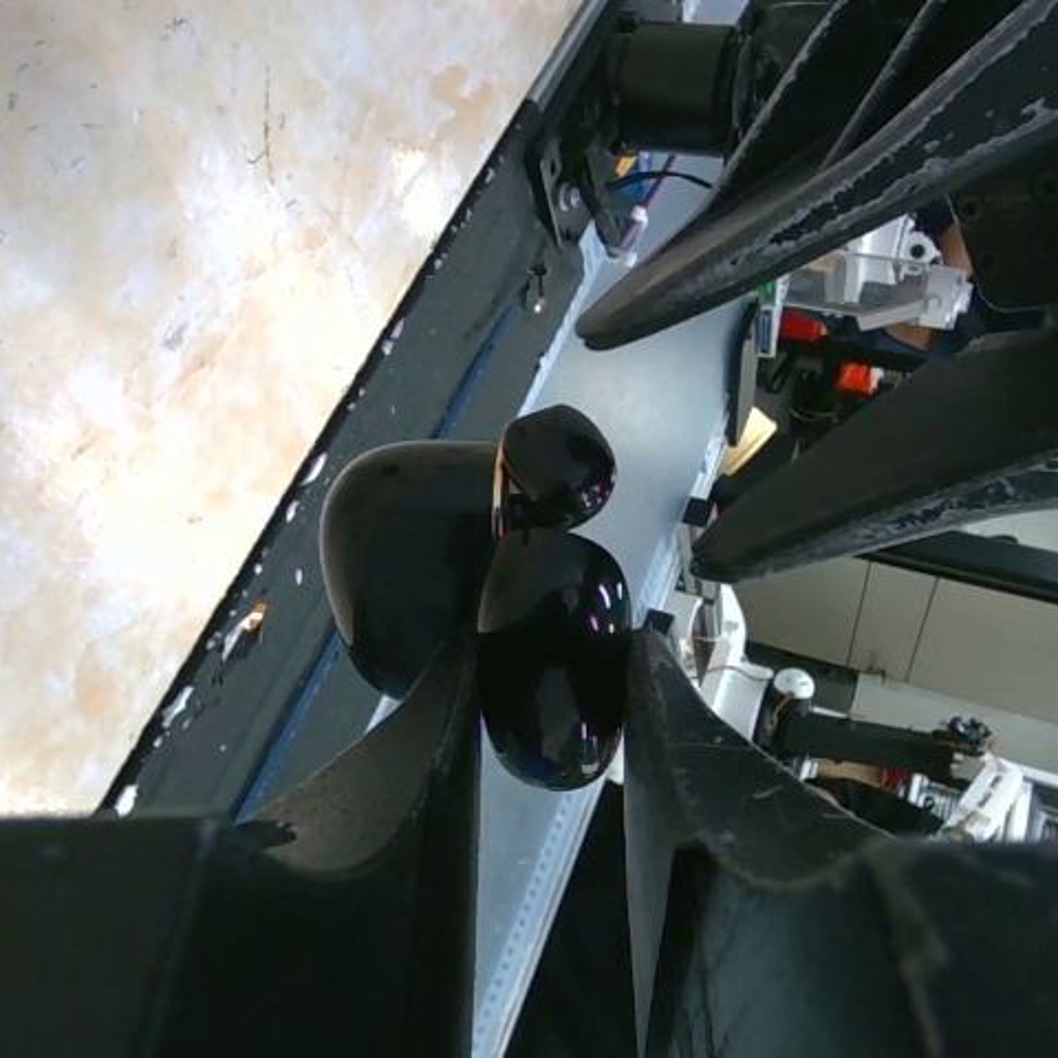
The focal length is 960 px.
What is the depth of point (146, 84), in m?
0.235
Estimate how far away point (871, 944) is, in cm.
4.2
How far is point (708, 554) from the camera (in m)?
0.136
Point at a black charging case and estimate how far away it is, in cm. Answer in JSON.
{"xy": [549, 673], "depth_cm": 12.8}
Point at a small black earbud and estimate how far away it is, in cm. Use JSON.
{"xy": [558, 463], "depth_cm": 13.5}
